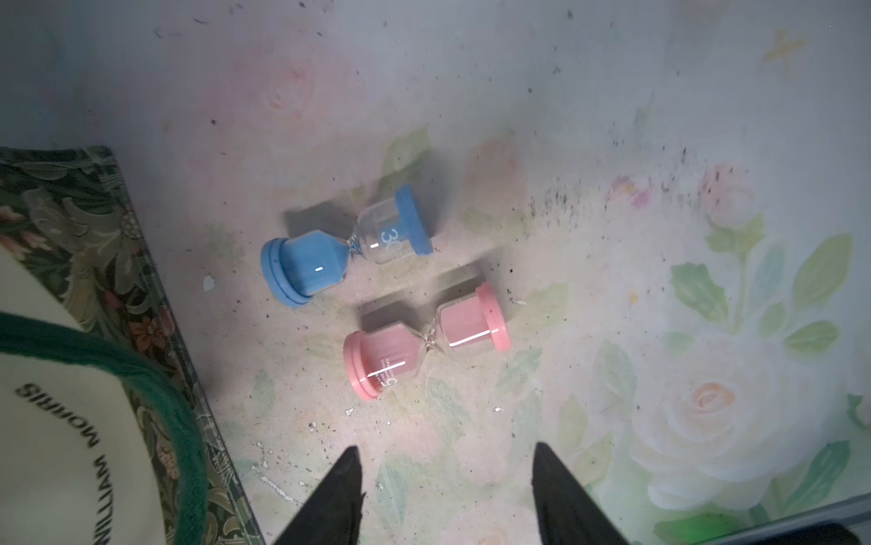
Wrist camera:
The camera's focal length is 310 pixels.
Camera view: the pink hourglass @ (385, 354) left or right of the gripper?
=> left
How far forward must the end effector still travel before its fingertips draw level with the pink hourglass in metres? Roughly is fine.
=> 0.10 m
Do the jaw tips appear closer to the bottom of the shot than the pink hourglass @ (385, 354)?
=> yes
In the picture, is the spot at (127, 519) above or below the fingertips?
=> below
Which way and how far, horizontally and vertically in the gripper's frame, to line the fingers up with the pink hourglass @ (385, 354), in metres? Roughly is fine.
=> left 0.04 m, down 0.04 m
